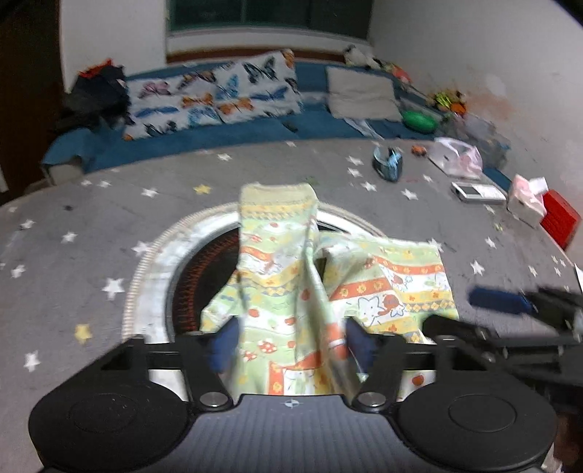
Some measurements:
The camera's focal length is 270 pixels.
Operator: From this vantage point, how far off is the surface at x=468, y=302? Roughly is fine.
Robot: Maybe 26 cm.
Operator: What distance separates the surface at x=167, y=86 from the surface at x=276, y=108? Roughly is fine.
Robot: My estimate is 73 cm.
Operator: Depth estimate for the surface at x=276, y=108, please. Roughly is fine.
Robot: The camera is 159 cm from the surface at x=276, y=108.
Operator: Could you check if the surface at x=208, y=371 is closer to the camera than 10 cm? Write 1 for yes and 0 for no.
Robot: 1
